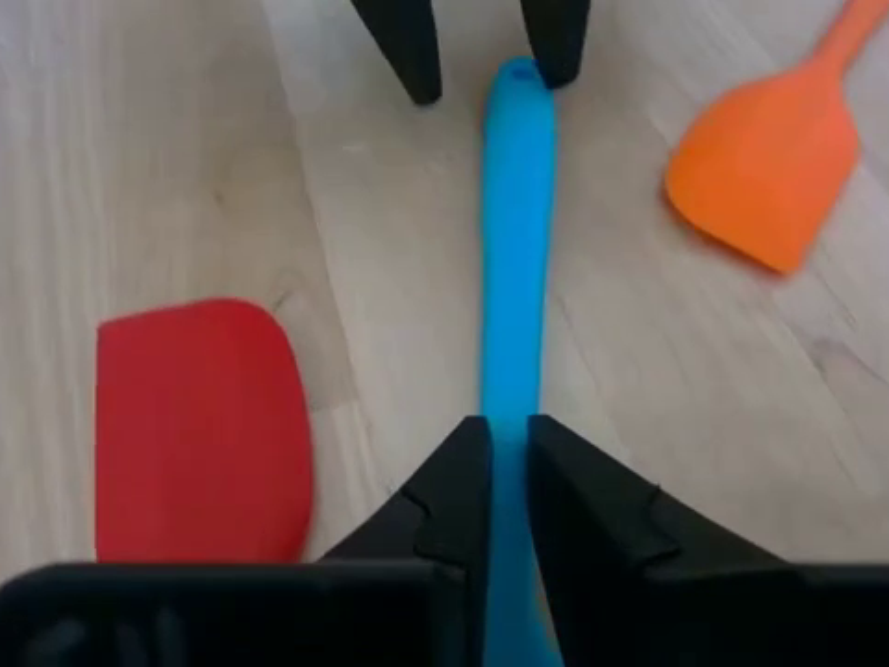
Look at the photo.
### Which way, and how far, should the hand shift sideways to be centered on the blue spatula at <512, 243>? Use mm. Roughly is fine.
4 mm to the right.

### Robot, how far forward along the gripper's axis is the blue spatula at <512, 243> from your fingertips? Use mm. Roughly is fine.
About 35 mm.

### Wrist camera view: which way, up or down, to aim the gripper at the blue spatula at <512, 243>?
Up.

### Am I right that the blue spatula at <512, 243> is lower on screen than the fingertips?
No.

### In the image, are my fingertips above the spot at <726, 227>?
No.

